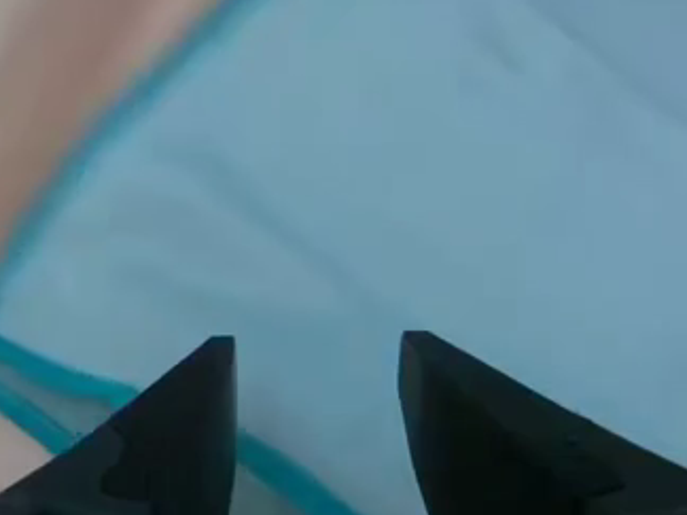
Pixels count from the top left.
- What's the forward offset of the blue cloth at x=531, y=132 from the fingertips along the tool axis? (Unit: centimetres) Digits only.
= 10.3
- What lateral and vertical jog brings the TCP onto the line toward the blue cloth? (Unit: centimetres) Digits only. Use signs: + is right and up.
= (7.1, 1.8)
